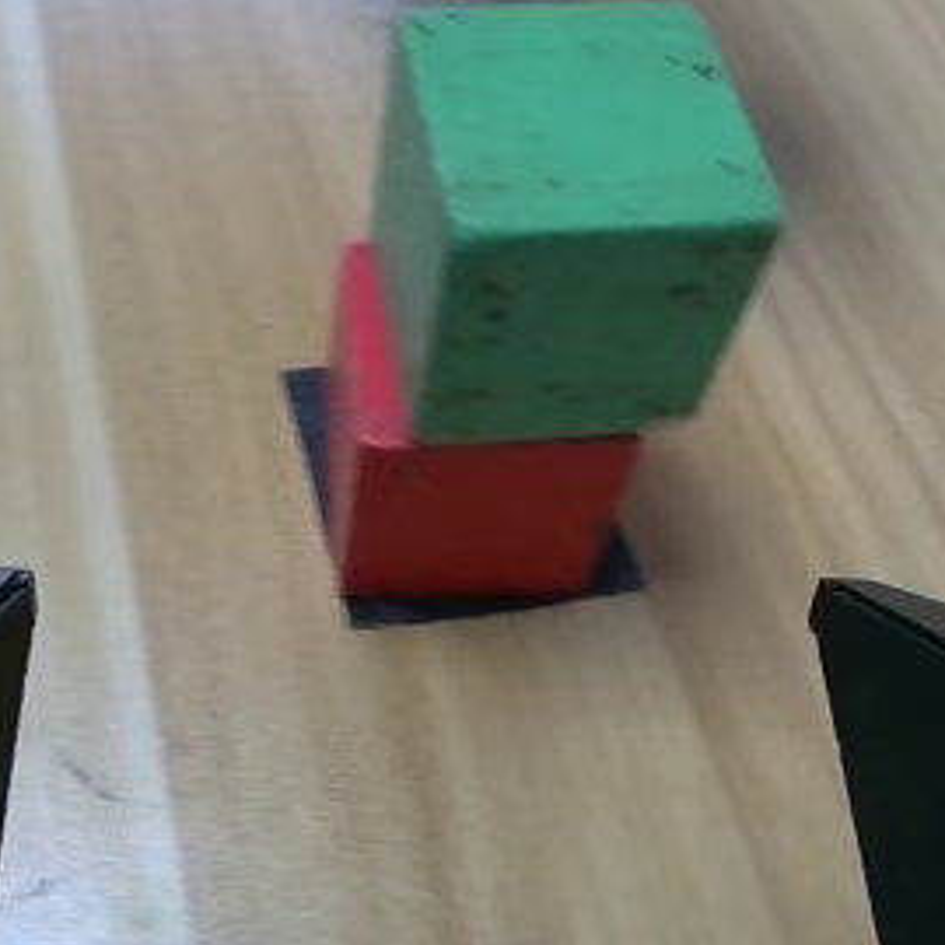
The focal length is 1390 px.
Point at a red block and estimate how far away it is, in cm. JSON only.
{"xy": [425, 519], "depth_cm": 19.3}
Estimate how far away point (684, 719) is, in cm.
20.3
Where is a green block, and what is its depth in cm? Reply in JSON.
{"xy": [575, 187], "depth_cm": 15.3}
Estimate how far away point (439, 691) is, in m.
0.204
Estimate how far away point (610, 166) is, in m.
0.155
